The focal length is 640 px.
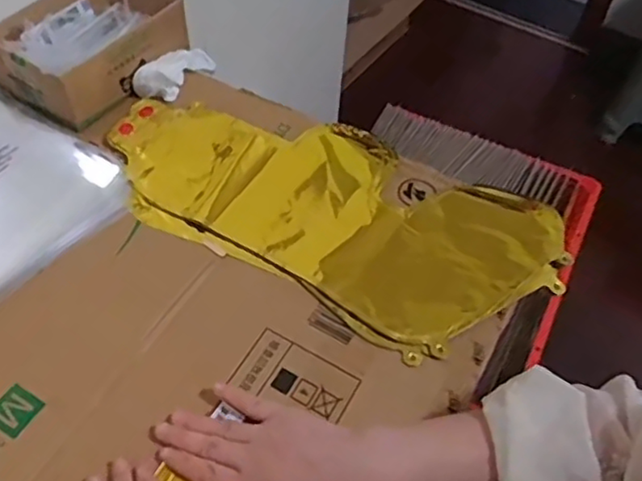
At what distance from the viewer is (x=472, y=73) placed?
191.1 cm

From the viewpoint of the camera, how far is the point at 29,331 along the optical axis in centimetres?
51.6

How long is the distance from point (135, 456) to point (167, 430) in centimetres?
3.0

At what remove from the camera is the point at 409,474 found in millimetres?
427

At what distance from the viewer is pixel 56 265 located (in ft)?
1.81

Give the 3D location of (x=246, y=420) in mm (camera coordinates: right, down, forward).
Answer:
(-55, 134, 475)

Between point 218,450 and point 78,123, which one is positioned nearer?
point 218,450

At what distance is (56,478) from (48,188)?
267 mm

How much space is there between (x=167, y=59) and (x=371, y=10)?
38.77 inches

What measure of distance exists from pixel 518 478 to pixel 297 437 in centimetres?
14.7

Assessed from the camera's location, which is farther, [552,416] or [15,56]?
[15,56]

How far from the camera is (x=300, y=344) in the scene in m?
0.53

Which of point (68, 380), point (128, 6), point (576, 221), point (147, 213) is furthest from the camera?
point (576, 221)

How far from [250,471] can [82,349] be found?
17.4 centimetres

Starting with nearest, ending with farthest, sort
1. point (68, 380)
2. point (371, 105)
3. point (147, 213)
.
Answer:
point (68, 380) → point (147, 213) → point (371, 105)

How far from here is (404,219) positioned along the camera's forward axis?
0.61 m

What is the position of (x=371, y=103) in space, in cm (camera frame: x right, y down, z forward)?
(13.7, -37.1, 174.4)

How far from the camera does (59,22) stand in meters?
0.72

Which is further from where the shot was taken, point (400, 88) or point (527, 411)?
point (400, 88)

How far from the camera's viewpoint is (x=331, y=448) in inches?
17.02

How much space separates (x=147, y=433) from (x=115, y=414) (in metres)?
0.03

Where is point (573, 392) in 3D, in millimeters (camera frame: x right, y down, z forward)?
(167, 101, 431)

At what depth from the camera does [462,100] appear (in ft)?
6.25
